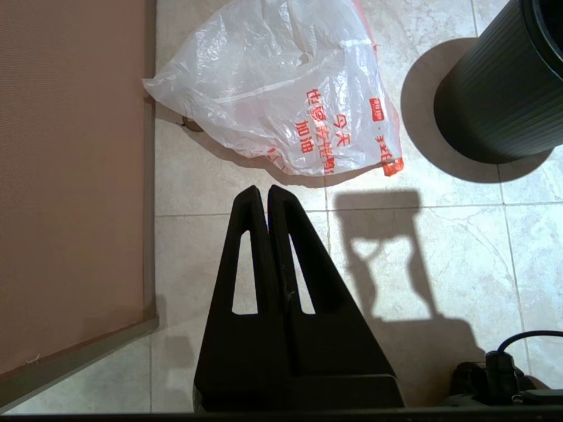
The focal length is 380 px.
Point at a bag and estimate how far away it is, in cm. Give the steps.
Location: (270, 77)
Endpoints: (145, 87), (383, 87)
Span in the image = 383 - 145 = 238 px
Actual span ~ 37.7 cm
Depth = focal length * actual span / span in the image = 380 * 37.7 / 238 = 60.2 cm
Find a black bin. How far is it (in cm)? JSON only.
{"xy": [520, 92], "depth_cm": 47.5}
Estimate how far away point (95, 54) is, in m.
0.473
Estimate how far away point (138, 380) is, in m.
0.631
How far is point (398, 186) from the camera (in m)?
0.672
